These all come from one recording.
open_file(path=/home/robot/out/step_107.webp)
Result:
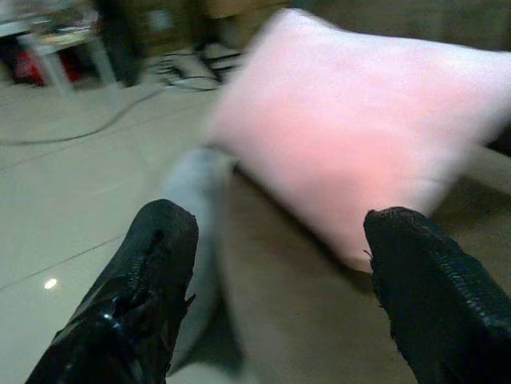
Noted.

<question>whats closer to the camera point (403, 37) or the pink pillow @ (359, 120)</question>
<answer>the pink pillow @ (359, 120)</answer>
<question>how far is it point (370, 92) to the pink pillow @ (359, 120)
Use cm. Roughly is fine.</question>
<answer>about 4 cm</answer>
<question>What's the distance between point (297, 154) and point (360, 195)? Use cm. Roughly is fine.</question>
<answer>about 9 cm</answer>
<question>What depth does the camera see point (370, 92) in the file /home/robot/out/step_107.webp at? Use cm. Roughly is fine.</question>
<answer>about 35 cm</answer>
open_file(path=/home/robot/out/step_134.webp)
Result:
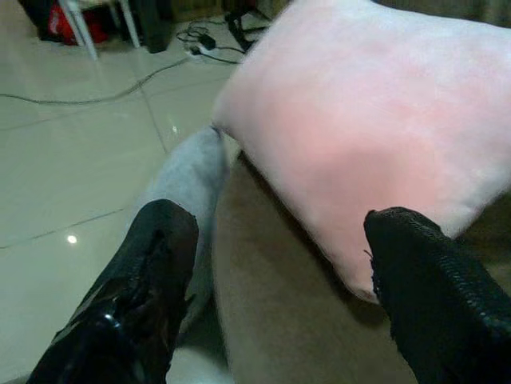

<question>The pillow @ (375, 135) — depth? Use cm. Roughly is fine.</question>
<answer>about 26 cm</answer>
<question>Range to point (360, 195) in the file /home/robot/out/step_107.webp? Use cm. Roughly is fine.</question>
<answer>about 32 cm</answer>
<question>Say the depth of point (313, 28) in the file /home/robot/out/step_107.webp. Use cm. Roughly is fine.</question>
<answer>about 47 cm</answer>
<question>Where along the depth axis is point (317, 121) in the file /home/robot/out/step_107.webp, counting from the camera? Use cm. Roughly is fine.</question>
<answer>about 36 cm</answer>
